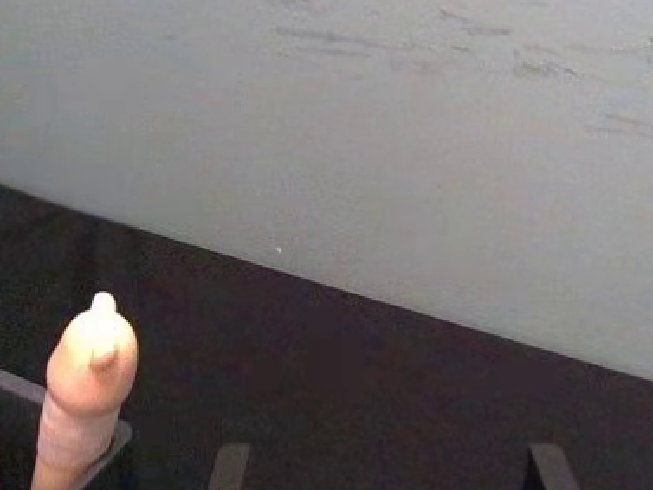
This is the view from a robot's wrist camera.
- Could you estimate how far the spot at pixel (510, 407) is from the camera? (in centimetres) Leave out the unit.
= 36.1
- Depth check: which is nearer the camera, the spot at pixel (342, 182) or the spot at pixel (617, 163)?
= spot at pixel (617, 163)
- Depth reading at the spot at pixel (85, 399)? (in centimetres) Leave out the unit.
= 13.5
- Let me know the depth of the spot at pixel (56, 385). (in centimetres) Leave out the unit.
= 13.4
